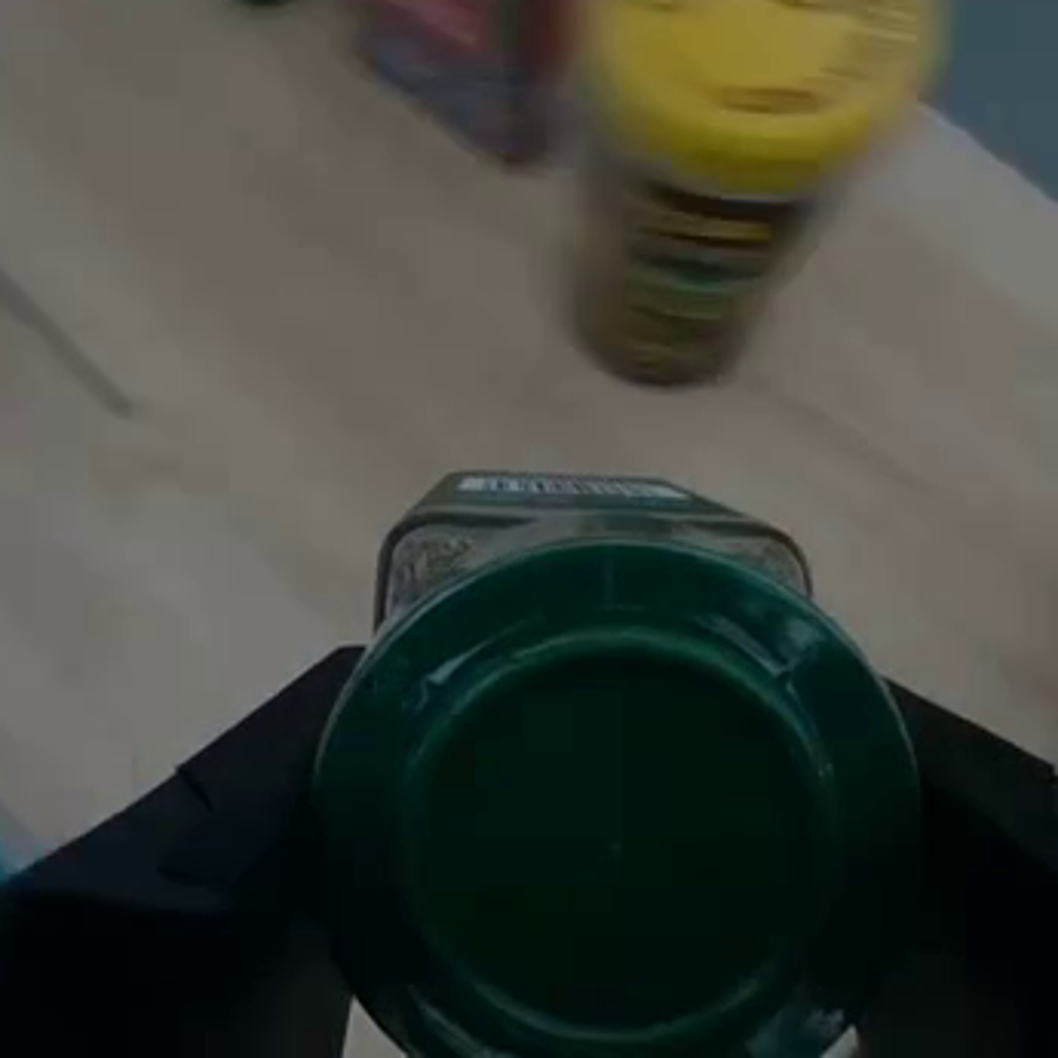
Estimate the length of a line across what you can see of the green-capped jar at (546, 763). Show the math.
Real size ≈ 4.4 cm
Edge pixels: (320, 763), (912, 763)
Size in pixels = 912 − 320 = 592 px
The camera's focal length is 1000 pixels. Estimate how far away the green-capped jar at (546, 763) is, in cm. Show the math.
Depth = focal length × real size / size in pixels = 1000 × 4.4 / 592 = 7.4 cm
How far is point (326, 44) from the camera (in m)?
0.264
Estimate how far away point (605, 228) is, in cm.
18.3
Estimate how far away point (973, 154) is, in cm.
24.9
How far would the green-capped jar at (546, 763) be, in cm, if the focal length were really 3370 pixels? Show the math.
Depth = focal length × real size / size in pixels = 3370 × 4.4 / 592 = 25.0 cm
